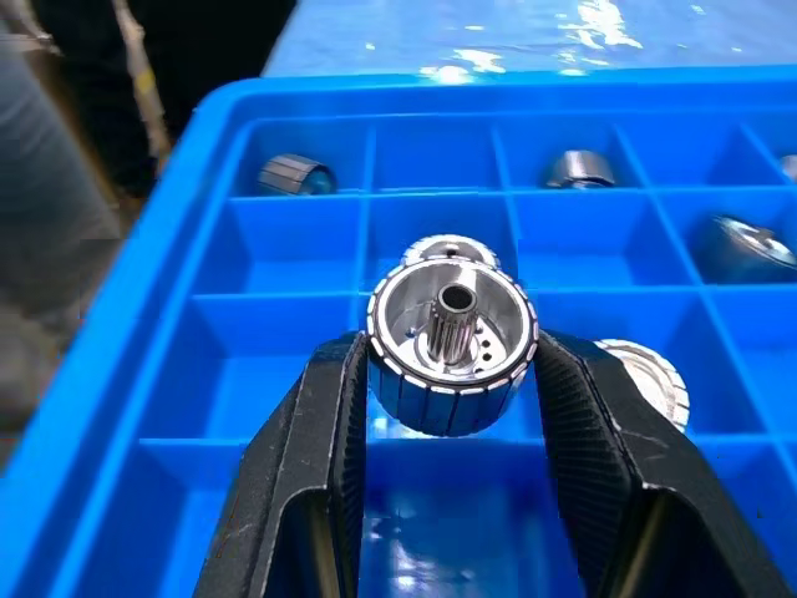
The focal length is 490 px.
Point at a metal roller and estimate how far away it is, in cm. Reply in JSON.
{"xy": [452, 324], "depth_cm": 9.0}
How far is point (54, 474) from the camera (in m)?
0.097
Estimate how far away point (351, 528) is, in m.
0.066
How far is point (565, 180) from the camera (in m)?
0.187
